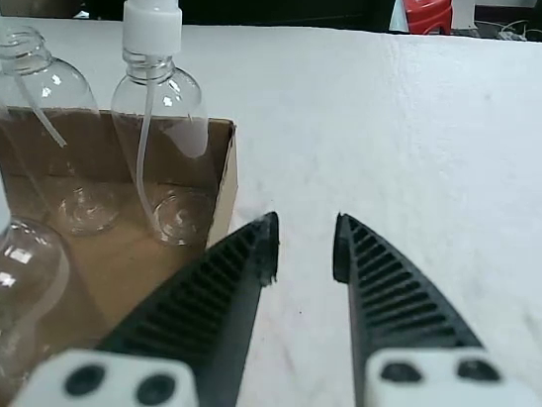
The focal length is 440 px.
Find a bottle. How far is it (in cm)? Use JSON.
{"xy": [157, 90], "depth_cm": 22.7}
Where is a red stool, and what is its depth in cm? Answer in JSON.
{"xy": [429, 15], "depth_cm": 159.5}
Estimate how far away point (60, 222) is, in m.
0.293
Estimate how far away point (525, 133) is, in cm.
42.0
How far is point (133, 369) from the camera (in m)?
0.073
